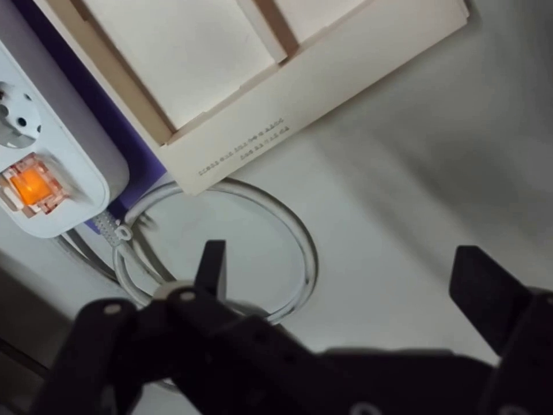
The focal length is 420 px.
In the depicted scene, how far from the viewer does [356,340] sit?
0.353m

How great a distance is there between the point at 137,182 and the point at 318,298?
0.165 meters

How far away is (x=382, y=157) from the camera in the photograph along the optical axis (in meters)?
0.282

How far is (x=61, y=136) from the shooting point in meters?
0.249

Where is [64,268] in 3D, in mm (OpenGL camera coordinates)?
(-170, -49, -335)

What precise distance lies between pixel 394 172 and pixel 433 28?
0.306ft

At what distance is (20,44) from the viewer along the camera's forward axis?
0.239 m

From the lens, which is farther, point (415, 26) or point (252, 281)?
point (252, 281)

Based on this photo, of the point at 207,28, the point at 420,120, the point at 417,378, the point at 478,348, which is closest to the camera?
the point at 417,378

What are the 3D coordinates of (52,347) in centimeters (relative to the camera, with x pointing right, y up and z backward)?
(-20.3, -12.7, -37.6)

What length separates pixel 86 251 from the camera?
1.068ft

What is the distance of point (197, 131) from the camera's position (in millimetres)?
256

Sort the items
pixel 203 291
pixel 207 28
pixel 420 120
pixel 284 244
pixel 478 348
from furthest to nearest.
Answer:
1. pixel 478 348
2. pixel 284 244
3. pixel 420 120
4. pixel 207 28
5. pixel 203 291

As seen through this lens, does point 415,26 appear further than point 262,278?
No

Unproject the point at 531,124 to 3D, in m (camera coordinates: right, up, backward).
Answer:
(0.158, 0.052, -0.268)

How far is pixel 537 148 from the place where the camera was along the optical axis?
0.902 feet

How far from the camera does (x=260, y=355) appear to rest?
0.085 metres

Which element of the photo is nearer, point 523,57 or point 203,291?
point 203,291

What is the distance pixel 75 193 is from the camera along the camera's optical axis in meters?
0.266

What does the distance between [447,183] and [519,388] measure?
229 millimetres

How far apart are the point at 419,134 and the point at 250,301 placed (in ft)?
0.589

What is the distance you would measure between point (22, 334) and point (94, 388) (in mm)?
356

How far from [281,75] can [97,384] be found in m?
0.195
